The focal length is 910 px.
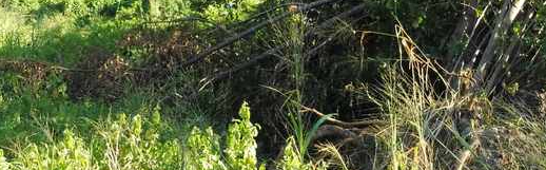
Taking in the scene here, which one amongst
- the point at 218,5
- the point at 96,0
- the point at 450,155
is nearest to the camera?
the point at 450,155

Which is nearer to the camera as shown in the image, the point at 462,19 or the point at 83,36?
the point at 462,19

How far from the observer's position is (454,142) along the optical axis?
17.2ft

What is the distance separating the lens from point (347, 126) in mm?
6754

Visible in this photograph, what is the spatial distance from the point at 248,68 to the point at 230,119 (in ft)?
1.70

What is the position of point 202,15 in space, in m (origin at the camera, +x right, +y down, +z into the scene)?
(-0.76, -0.75, 10.02)

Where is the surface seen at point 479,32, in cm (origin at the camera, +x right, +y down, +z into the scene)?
(164, -42, 719)

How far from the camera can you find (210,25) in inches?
376

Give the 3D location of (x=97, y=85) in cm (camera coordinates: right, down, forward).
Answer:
(-183, 0, 974)

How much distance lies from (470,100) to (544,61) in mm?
946

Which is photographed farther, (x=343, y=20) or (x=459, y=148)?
(x=343, y=20)

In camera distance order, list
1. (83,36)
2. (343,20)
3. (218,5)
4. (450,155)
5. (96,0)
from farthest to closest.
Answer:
(96,0) → (83,36) → (218,5) → (343,20) → (450,155)

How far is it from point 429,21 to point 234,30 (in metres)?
2.28

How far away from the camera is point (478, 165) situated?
4946mm

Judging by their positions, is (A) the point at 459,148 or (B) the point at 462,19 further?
(B) the point at 462,19

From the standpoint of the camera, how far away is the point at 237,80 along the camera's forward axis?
8.80 metres

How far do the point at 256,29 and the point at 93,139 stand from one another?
2.86 meters

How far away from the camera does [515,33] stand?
652 cm

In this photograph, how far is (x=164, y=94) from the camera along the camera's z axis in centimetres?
881

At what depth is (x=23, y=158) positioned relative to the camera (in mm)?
5906

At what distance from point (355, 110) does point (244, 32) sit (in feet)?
4.97

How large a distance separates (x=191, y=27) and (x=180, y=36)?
0.55 feet

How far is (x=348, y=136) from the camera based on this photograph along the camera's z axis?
622 cm
